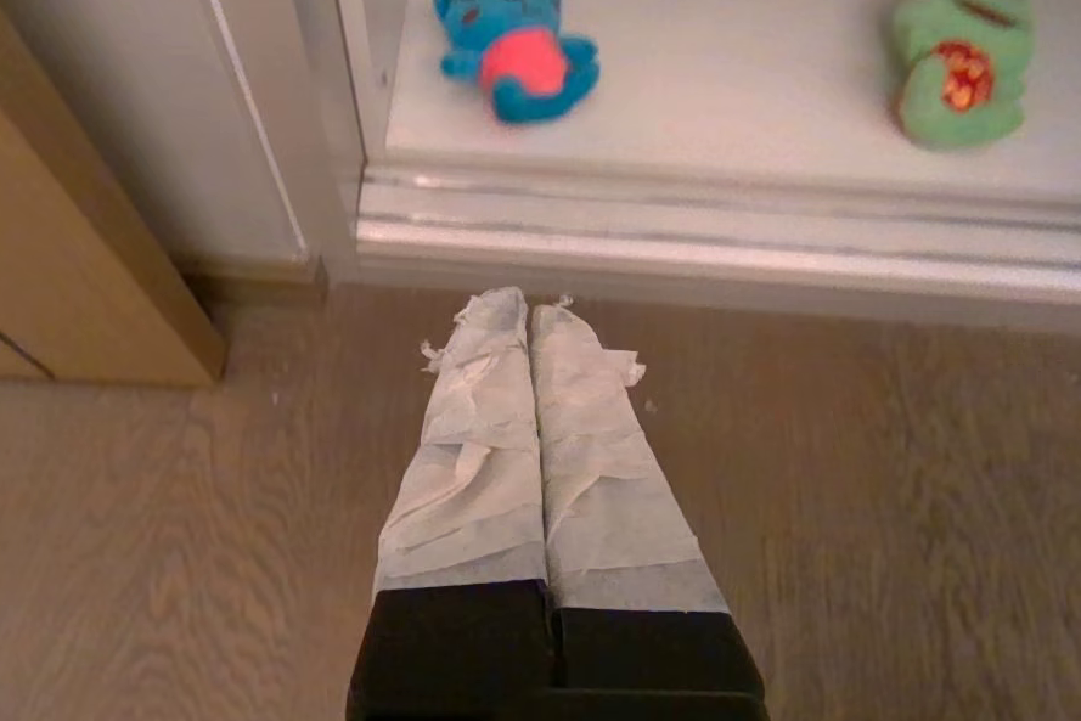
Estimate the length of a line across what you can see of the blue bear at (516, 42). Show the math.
True size ~ 10.9 cm
Edges: (456, 78), (560, 17)
Size in the image = sqrt((560 - 456)**2 + (78 - 17)**2) = 121 px
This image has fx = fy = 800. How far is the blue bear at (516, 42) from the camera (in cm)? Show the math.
Distance = focal length * true size / size in the image = 800 * 10.9 / 121 = 72.1 cm
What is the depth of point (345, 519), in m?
0.685
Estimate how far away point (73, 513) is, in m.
0.690
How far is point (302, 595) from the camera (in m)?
0.661
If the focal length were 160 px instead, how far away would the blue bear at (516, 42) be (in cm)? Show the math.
Distance = focal length * true size / size in the image = 160 * 10.9 / 121 = 14.4 cm
